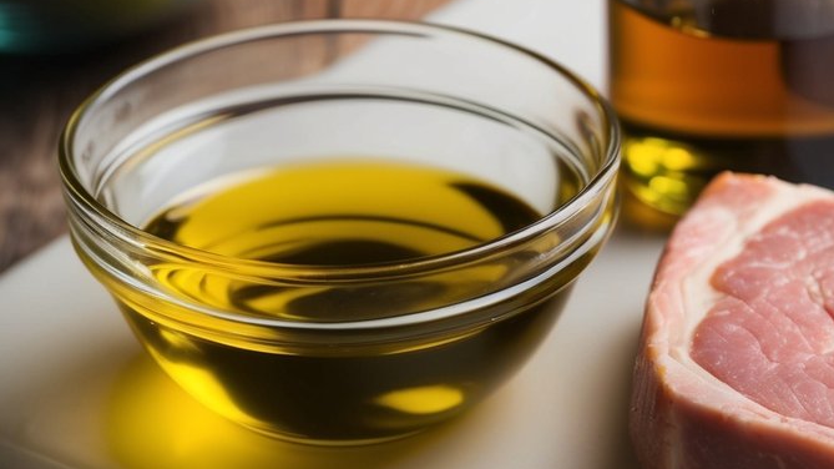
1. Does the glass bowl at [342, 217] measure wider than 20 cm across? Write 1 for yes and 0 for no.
0
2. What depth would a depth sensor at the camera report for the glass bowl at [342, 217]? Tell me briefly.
Roughly 67.0 cm.
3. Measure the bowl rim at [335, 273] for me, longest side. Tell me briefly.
My estimate is 12.5 cm.
